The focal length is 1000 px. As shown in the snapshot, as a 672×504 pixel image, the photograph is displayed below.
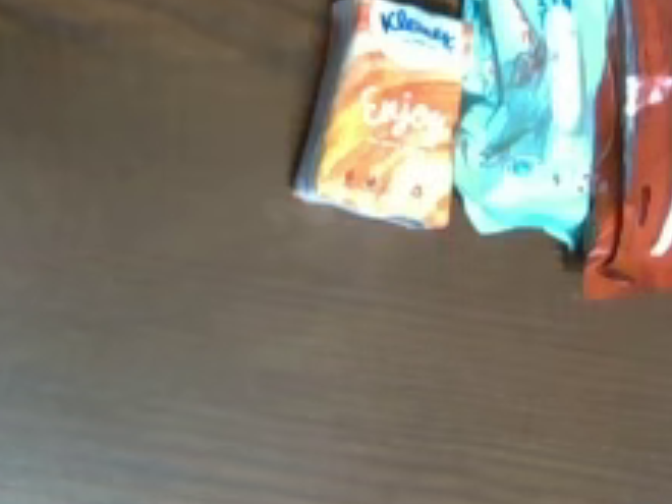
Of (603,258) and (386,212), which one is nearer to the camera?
(386,212)

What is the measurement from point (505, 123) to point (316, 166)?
69mm

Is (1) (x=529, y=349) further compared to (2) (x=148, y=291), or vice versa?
(1) (x=529, y=349)

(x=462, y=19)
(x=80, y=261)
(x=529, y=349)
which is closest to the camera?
(x=80, y=261)

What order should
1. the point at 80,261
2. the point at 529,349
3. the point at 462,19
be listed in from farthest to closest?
1. the point at 529,349
2. the point at 462,19
3. the point at 80,261

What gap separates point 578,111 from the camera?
36.2 centimetres

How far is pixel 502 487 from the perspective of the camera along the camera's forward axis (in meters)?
0.394

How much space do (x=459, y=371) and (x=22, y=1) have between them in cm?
21.0

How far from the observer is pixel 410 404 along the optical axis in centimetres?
38.2

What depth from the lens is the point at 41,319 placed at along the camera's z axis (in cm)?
33.4

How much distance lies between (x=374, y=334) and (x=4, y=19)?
17.6 cm

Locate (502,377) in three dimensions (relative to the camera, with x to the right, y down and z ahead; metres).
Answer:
(0.059, 0.047, 0.395)

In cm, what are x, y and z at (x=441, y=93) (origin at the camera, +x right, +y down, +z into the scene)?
(3.4, -5.4, 35.1)

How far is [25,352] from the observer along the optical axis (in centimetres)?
33.2

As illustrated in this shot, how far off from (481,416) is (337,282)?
7.5cm

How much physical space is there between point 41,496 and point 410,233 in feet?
0.541

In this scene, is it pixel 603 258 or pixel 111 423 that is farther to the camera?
pixel 603 258

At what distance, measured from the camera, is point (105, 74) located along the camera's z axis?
344mm

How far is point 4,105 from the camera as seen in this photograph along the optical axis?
33.1cm

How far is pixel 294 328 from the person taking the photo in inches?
14.45

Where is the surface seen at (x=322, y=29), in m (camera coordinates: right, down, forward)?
(-0.006, -0.083, 0.373)

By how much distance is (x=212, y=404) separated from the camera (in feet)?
1.166

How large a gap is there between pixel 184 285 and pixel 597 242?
0.148m
